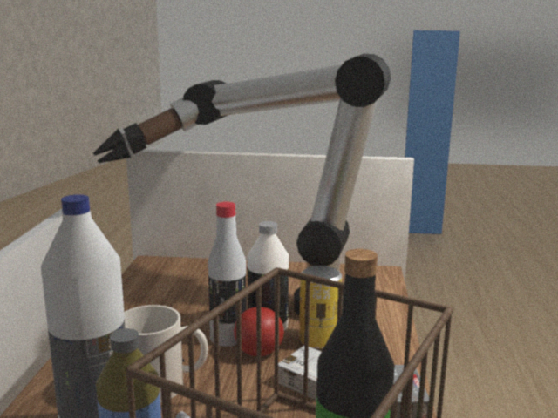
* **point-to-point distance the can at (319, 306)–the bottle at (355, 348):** 39 cm
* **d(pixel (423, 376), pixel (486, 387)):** 158 cm
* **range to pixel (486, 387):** 205 cm
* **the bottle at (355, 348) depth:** 57 cm
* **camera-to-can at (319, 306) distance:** 96 cm
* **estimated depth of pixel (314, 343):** 98 cm
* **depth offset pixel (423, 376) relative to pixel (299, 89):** -40 cm
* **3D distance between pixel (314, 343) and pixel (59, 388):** 40 cm
